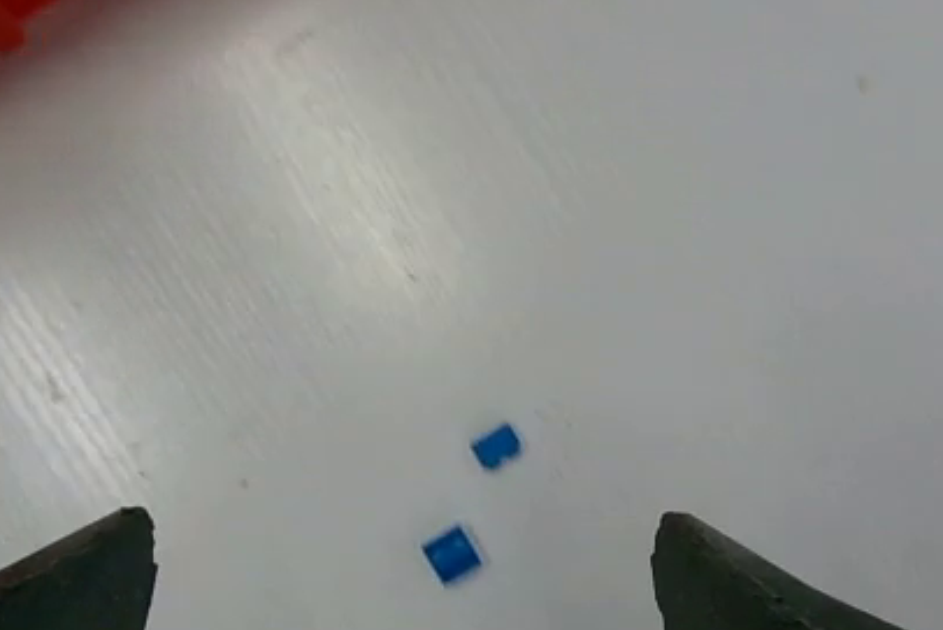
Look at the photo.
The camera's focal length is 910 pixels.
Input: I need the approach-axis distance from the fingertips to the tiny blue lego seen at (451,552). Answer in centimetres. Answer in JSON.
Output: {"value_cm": 9.0}
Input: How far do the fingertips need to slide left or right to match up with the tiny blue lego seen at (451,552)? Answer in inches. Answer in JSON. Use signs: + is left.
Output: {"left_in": -0.5}
